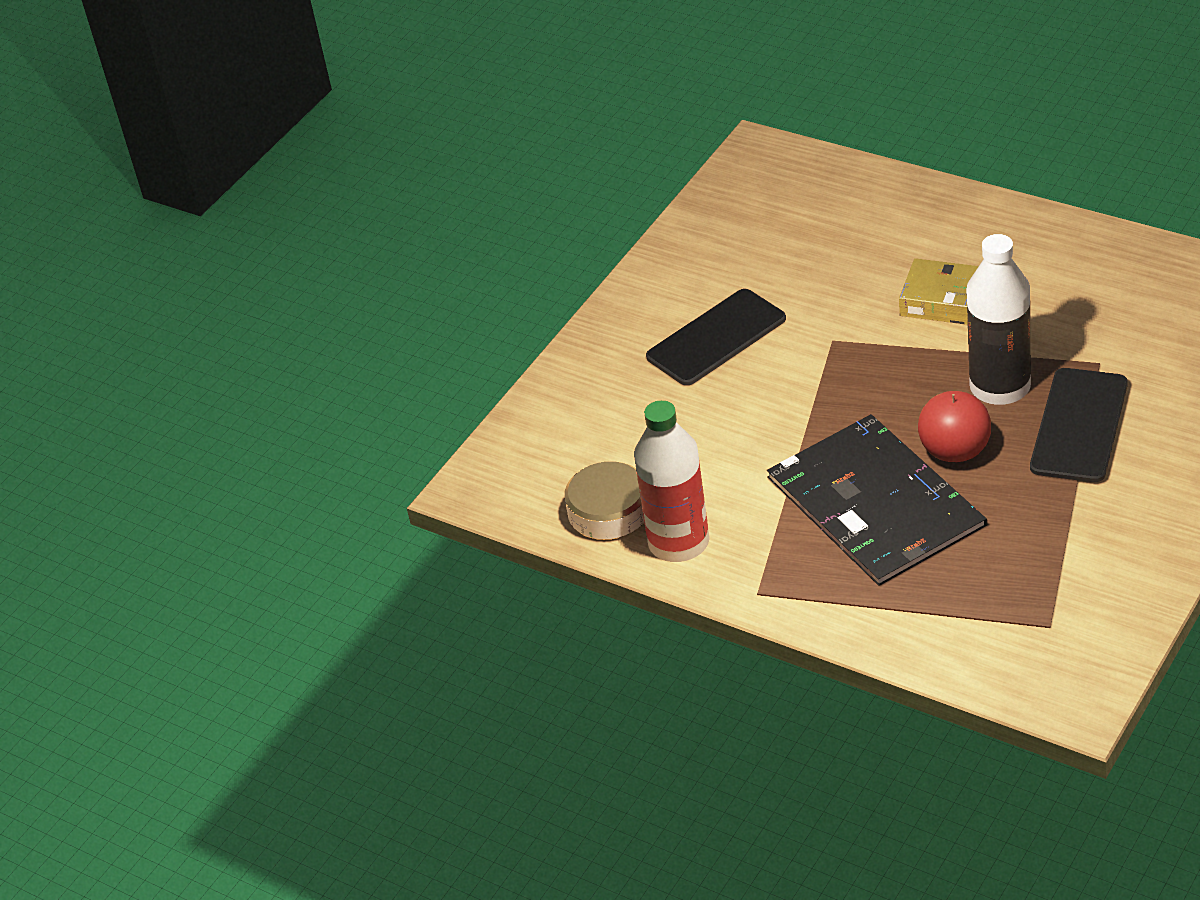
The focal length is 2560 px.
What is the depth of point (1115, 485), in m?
2.547
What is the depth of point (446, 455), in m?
3.809
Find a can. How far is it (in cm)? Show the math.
Position in the image: (604, 501)
Endpoints: (566, 507), (639, 495)
Span in the image = √((639 − 566)² + (507 − 495)²) = 74 px
Actual span ≈ 7.4 cm
Depth = focal length × actual span / span in the image = 2560 × 7.4 / 74 = 256.0 cm
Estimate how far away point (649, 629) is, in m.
3.508
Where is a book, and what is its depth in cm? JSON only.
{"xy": [876, 499], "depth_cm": 255.6}
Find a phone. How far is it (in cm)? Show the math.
Position in the image: (1079, 425)
Endpoints: (1043, 415), (1115, 433)
Span in the image = √((1115 − 1043)² + (433 − 415)²) = 74 px
Actual span ≈ 7.6 cm
Depth = focal length × actual span / span in the image = 2560 × 7.6 / 74 = 262.9 cm
